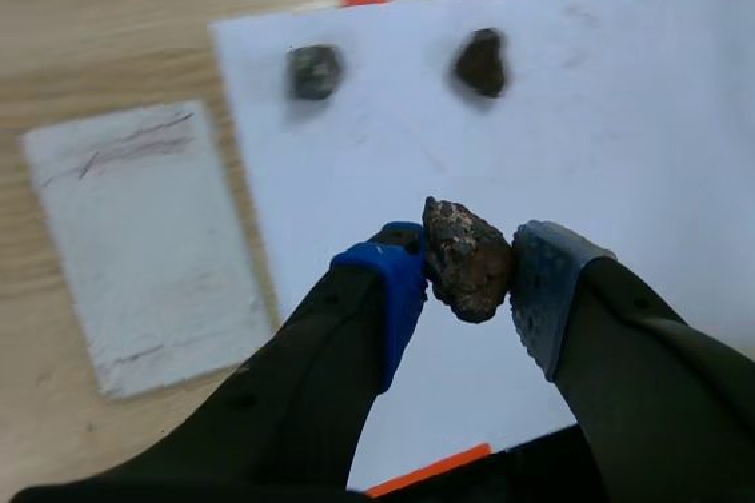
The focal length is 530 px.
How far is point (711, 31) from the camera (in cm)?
26.5
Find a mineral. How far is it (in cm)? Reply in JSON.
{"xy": [467, 260], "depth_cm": 12.6}
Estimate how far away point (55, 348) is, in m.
0.19
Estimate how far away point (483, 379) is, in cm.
23.8
